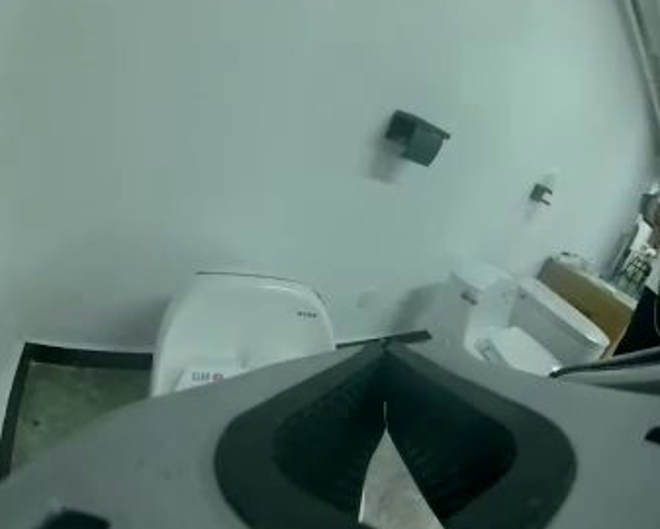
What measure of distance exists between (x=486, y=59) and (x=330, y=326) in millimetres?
1069

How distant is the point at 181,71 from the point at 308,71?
12.58 inches

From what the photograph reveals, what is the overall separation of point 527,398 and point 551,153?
6.005 feet

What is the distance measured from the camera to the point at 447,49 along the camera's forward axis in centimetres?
75.6

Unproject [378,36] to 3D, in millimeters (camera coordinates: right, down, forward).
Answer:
(123, -638, 667)

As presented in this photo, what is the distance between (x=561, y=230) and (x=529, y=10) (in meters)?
1.722

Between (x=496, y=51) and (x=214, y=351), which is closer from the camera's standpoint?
(x=214, y=351)

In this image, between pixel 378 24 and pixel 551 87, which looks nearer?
pixel 378 24

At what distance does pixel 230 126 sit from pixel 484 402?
2.587 feet

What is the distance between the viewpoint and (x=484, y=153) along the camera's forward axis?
1091mm

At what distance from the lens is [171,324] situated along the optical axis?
599 millimetres

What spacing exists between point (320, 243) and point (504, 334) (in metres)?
0.886

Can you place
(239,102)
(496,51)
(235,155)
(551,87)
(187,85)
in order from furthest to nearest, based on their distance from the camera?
(551,87)
(496,51)
(235,155)
(239,102)
(187,85)

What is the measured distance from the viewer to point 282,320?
0.721 metres

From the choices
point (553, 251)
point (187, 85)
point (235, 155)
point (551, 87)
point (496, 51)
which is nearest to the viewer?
point (187, 85)

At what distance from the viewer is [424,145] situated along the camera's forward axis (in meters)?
0.831

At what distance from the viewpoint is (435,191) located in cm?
109.5

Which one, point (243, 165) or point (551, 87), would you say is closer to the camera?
point (243, 165)

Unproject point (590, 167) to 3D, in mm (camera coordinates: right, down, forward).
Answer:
(1946, -648, 1632)

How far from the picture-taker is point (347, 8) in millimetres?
596

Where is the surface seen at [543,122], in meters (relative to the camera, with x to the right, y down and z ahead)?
(1.076, -0.684, 1.142)

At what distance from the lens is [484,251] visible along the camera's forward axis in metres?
1.515

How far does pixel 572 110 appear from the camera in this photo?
1194mm
